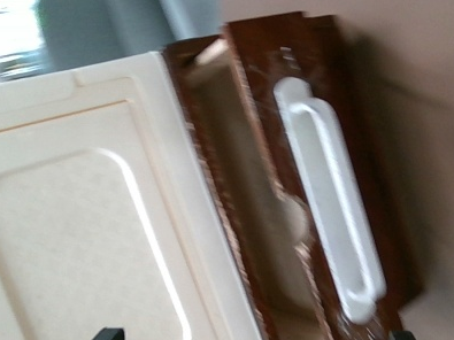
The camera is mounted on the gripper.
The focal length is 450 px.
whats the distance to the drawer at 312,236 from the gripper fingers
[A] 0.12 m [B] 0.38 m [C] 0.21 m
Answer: [C]
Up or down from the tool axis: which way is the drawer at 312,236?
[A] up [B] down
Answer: [B]
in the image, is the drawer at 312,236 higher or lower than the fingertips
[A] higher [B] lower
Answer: [A]
